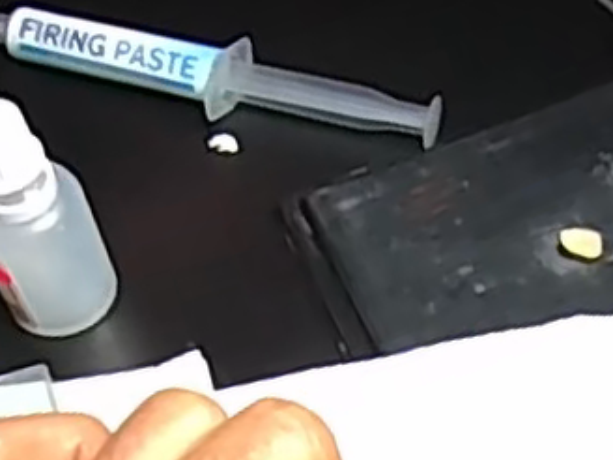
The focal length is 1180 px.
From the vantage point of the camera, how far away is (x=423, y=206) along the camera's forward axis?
330mm

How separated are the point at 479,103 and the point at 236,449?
16.10 inches

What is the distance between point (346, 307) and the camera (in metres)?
0.316

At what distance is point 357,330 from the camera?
1.023 feet

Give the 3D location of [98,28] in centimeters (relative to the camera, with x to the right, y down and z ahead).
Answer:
(-6.4, -6.2, 37.8)

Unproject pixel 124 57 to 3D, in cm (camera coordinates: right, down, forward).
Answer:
(-5.6, -5.3, 37.3)

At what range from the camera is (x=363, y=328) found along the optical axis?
311 mm

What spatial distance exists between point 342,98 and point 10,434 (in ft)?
0.597

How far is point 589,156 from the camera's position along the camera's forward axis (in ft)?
1.097

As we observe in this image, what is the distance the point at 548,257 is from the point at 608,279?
0.056ft

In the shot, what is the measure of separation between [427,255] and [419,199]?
0.79 inches

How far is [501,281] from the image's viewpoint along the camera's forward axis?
312 mm

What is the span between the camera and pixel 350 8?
0.558m

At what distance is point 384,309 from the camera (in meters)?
0.309

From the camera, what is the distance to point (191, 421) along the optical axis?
7.62 inches

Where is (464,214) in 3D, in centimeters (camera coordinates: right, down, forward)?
(4.4, -0.4, 32.7)
